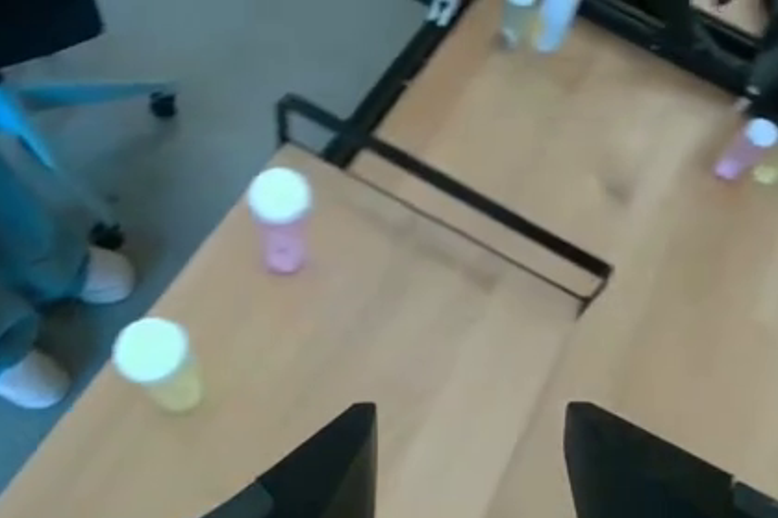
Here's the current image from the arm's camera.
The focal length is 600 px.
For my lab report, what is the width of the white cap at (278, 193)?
27 mm
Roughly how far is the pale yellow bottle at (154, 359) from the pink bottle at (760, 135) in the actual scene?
552 mm
